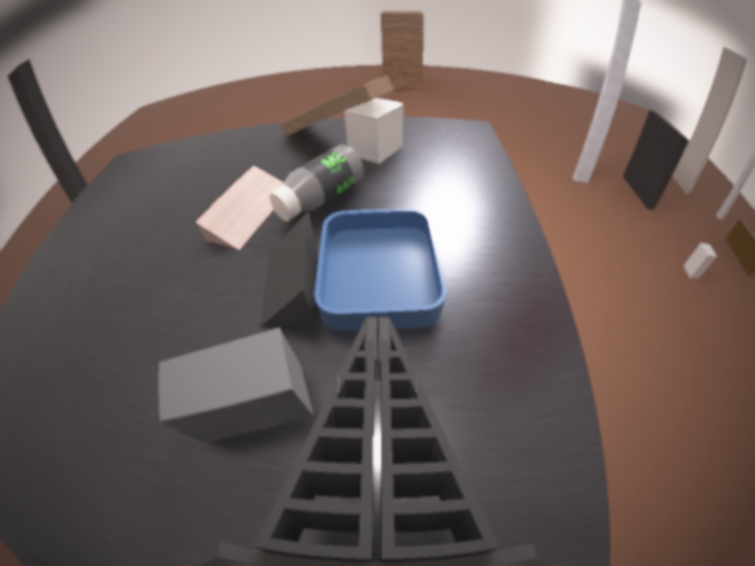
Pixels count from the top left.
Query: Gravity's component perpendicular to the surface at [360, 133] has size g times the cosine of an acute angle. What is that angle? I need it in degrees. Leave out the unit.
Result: 90
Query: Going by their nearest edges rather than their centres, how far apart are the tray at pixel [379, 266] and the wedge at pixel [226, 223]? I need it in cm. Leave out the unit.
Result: 8
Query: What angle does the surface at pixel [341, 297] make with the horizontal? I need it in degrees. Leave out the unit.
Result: 0
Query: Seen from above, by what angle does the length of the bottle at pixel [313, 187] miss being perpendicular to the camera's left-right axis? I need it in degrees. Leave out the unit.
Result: 42
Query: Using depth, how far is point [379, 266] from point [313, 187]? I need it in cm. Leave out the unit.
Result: 9
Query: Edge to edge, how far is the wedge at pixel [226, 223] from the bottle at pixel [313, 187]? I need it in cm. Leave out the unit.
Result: 2
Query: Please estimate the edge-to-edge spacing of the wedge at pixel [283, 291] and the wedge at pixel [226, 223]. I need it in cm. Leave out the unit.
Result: 3
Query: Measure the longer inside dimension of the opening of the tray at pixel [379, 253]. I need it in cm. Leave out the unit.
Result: 10
